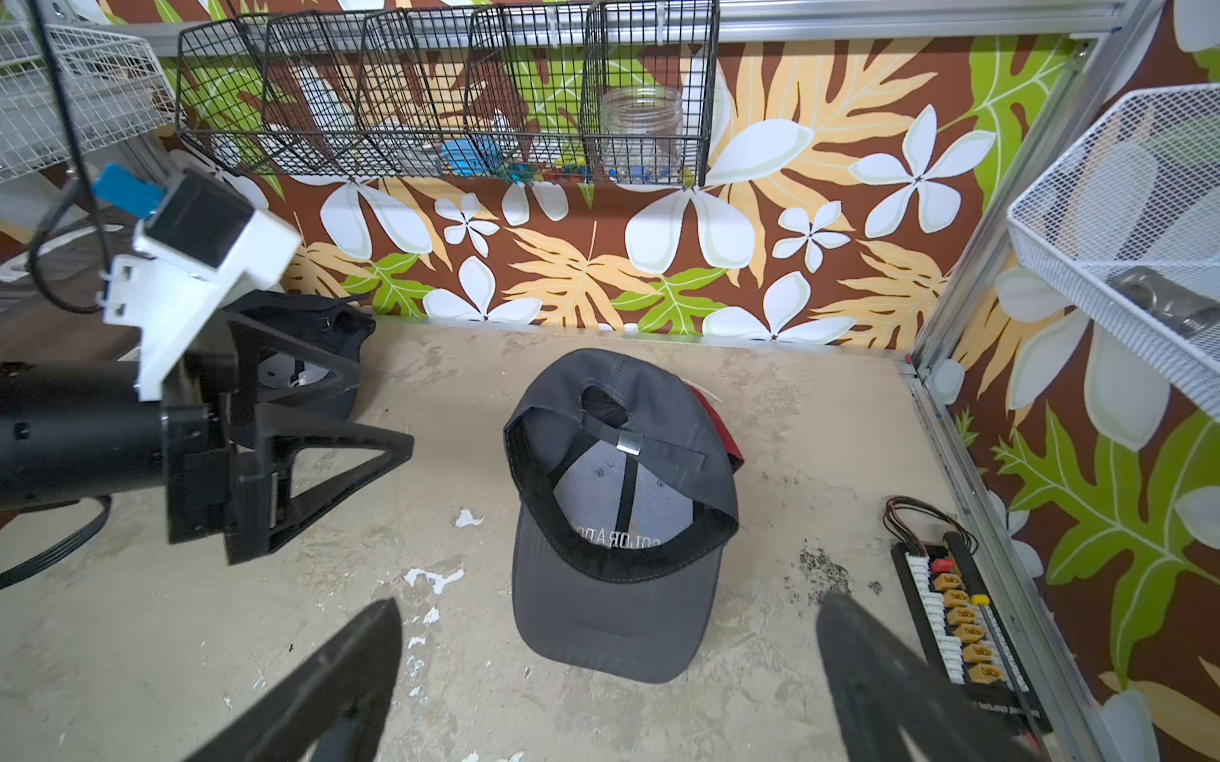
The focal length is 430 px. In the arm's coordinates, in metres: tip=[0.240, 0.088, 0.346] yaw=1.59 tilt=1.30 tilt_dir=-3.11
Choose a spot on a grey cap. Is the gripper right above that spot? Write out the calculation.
Grey cap: pixel (616, 535)
Where the gripper would land: below the picture
Gap right in the picture: about -0.009 m
Gap up in the picture: about 0.170 m
Picture right, in the arm's axes = (cos(yaw), sin(yaw)) = (cos(1.59), sin(1.59)) = (-0.019, 1.000)
Picture up, in the arm's axes = (-sin(yaw), cos(yaw)) = (-1.000, -0.019)
Move = gap right * picture right + gap up * picture up = -0.009 * (-0.019, 1.000) + 0.170 * (-1.000, -0.019) = (-0.170, -0.012) m
Target = tip + move = (0.240, 0.088) + (-0.170, -0.012) = (0.070, 0.076) m
Length of the move = sqrt((-0.170)^2 + (-0.012)^2) = 0.170 m
Lined up (within 0.02 m)? 0.170 >= 0.02, so no
